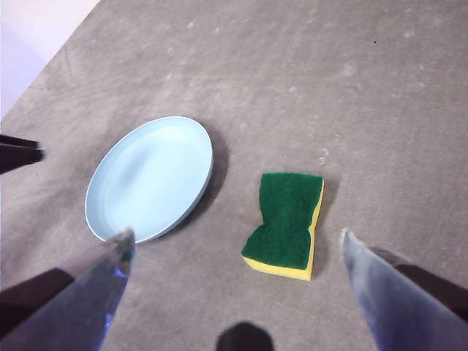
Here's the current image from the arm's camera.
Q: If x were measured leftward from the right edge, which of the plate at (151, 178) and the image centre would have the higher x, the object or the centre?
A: the object
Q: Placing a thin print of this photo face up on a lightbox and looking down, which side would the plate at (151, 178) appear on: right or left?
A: left
